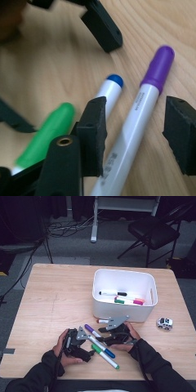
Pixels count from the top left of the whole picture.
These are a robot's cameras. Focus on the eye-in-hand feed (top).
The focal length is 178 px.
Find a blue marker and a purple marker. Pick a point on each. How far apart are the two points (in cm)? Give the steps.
Blue marker: pixel (111, 83), depth ≈ 12.7 cm
Purple marker: pixel (156, 69), depth ≈ 13.3 cm
Difference across the image ≈ 3.5 cm
Depth difference = 13.3 - 12.7 = 0.6 cm
Straight-line distance = sqrt(difference across the image^2 + depth difference^2) = sqrt(3.5^2 + 0.6^2) = 3.6 cm
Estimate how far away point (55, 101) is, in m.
0.136
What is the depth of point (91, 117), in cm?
7.4
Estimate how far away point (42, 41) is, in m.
0.171
